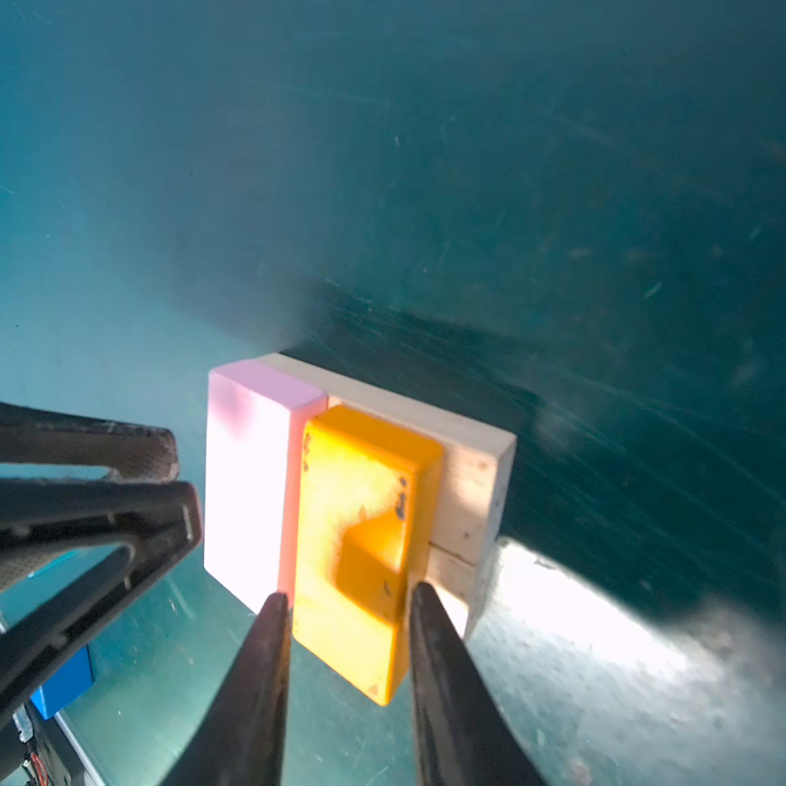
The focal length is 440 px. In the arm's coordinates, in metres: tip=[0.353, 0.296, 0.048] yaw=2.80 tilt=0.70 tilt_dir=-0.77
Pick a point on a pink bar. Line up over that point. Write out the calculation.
Pink bar: pixel (261, 405)
Where the gripper would land: (344, 601)
Gap right in the picture ≈ -0.024 m
Gap up in the picture ≈ 0.038 m
Picture right, in the arm's axes = (cos(yaw), sin(yaw)) = (cos(2.80), sin(2.80)) = (-0.942, 0.335)
Picture up, in the arm's axes = (-sin(yaw), cos(yaw)) = (-0.335, -0.942)
Move = gap right × picture right + gap up × picture up = -0.024 × (-0.942, 0.335) + 0.038 × (-0.335, -0.942) = (0.010, -0.044) m
New position = tip + move = (0.353, 0.296) + (0.010, -0.044) = (0.363, 0.252) m
Length of the move = √(0.010² + (-0.044)²) = 0.045 m
Lined up already (within 0.02 m)? 0.045 ≥ 0.02, so no
